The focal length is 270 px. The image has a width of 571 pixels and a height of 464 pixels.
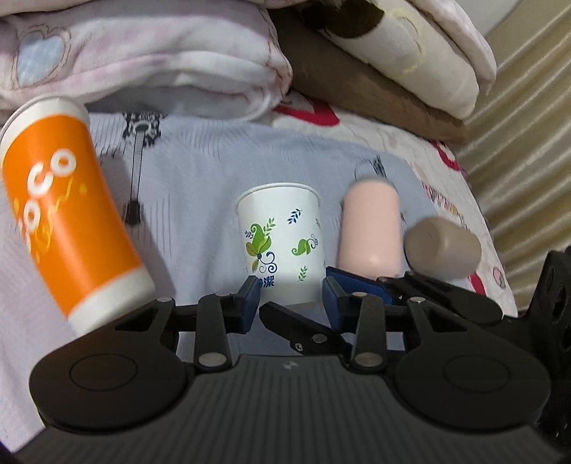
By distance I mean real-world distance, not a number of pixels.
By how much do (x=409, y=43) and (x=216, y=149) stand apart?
14.16 inches

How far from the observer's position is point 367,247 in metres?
0.222

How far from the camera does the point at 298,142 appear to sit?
1.032 feet

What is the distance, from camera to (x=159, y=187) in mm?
204

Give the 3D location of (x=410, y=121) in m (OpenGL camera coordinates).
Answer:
(0.284, 0.230, -0.542)

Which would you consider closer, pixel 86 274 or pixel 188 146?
pixel 86 274

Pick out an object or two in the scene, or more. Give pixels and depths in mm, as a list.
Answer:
- orange cup (68,221): 99 mm
- pale blue bedsheet (200,186): 224 mm
- pink cup (369,232): 230 mm
- tan cup (443,250): 273 mm

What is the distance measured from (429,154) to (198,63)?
1.967ft

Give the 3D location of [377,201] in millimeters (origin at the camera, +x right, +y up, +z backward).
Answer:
(87, 18, -249)

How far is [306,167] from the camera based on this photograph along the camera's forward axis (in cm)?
30.6

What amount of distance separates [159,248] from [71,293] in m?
0.089

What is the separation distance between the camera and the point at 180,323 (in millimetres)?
89

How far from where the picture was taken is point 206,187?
0.743ft

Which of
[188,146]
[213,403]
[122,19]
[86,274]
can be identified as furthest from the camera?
[188,146]

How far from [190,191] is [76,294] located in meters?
0.137

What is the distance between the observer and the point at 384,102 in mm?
471

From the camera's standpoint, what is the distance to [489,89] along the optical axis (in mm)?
537

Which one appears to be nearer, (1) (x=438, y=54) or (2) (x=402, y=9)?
(2) (x=402, y=9)
